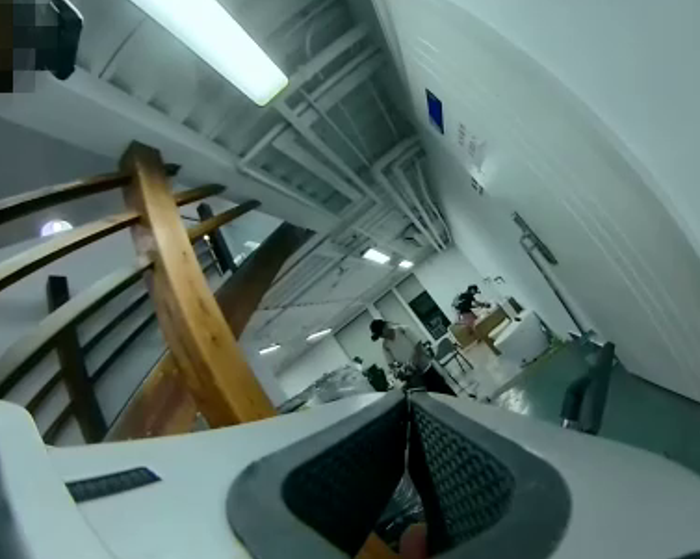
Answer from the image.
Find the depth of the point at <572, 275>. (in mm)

1083

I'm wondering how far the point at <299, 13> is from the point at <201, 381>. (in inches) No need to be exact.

68

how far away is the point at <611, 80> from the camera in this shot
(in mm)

308

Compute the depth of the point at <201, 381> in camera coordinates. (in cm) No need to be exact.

86

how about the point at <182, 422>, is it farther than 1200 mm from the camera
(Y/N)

N

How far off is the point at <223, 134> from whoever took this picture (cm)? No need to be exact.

163

